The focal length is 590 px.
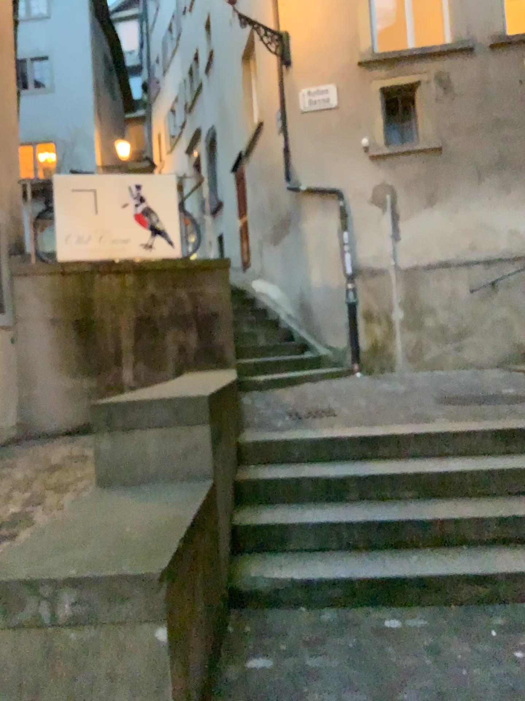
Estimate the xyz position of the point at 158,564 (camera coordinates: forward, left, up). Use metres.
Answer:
(1.50, 0.26, -0.56)

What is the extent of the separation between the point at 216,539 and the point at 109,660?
48.9 inches

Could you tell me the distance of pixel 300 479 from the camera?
3.28 meters

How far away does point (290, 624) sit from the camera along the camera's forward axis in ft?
8.12

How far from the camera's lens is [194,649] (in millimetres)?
1665

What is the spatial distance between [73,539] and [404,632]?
1416 mm

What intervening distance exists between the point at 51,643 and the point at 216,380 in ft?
6.51

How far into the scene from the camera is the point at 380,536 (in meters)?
2.90

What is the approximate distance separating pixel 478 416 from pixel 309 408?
1.34 meters

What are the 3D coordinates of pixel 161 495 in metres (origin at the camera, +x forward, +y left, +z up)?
(2.15, 0.37, -0.56)

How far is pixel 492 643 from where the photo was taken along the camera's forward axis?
2.26 metres

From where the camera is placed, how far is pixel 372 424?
382 cm

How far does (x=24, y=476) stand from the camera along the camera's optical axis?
12.7 ft

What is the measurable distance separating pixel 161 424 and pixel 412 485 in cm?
152

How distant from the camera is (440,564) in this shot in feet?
8.87

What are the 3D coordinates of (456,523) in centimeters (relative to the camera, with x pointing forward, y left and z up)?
(292, -97, -89)

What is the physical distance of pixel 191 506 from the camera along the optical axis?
1.97 metres

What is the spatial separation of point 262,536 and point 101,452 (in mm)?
1014
